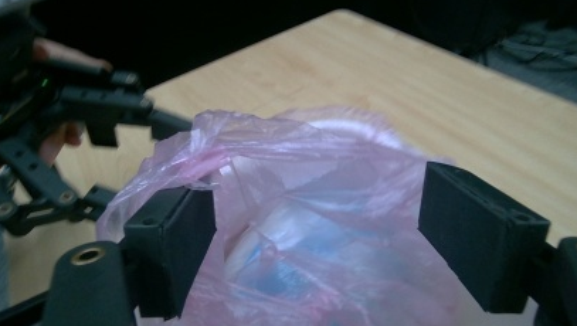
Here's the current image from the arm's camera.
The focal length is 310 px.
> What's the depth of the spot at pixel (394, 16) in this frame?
Roughly 143.9 cm
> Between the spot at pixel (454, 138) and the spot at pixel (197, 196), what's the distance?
Roughly 34.1 cm
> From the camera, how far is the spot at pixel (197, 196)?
Roughly 8.6 cm
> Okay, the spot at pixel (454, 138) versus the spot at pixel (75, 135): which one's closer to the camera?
The spot at pixel (75, 135)
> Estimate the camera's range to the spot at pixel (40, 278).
Roughly 28.1 cm
